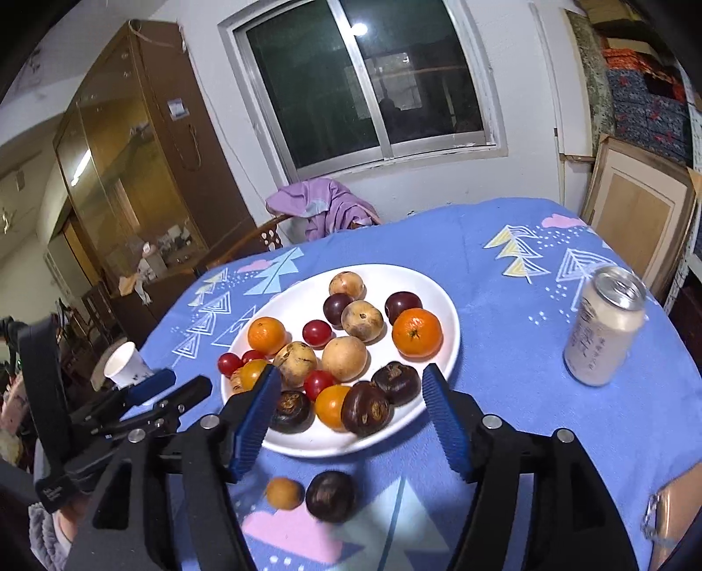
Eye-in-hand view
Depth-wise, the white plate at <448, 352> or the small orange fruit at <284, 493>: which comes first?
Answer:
small orange fruit
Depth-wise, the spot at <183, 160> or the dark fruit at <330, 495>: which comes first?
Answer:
dark fruit at <330, 495>
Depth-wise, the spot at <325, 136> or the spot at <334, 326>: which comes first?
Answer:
spot at <334, 326>
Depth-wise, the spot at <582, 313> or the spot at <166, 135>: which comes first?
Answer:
spot at <582, 313>
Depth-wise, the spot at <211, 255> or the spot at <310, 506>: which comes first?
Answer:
spot at <310, 506>
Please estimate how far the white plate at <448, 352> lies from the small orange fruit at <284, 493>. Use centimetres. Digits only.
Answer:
17.7
